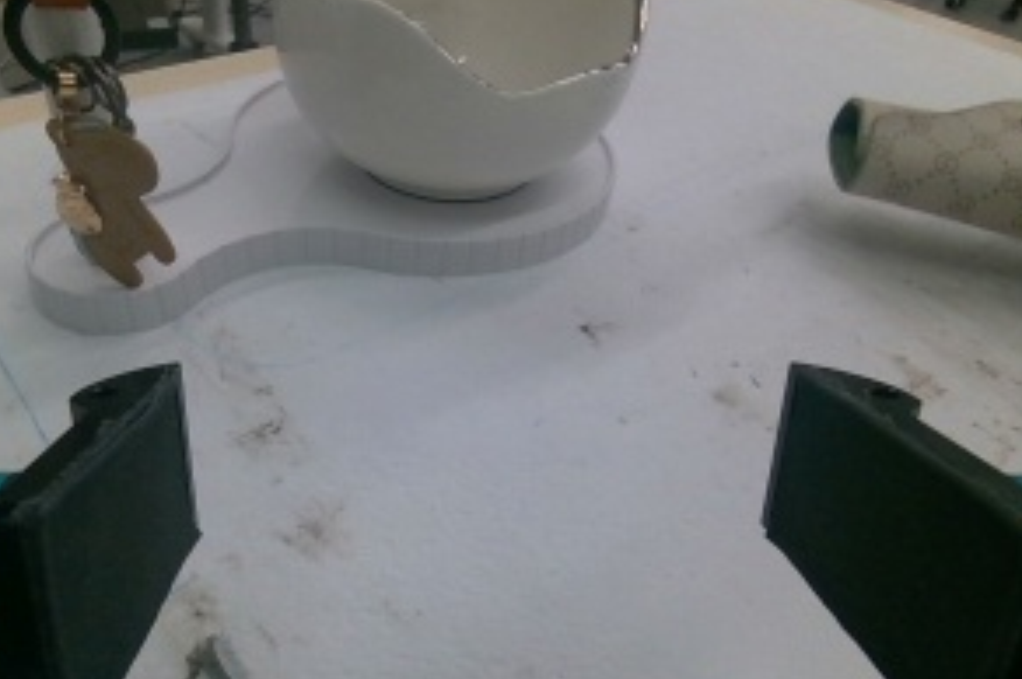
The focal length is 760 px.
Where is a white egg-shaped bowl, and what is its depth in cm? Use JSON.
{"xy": [456, 75], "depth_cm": 23.6}
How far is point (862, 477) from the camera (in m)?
0.086
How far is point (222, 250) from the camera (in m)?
0.266
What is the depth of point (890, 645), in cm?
8.2
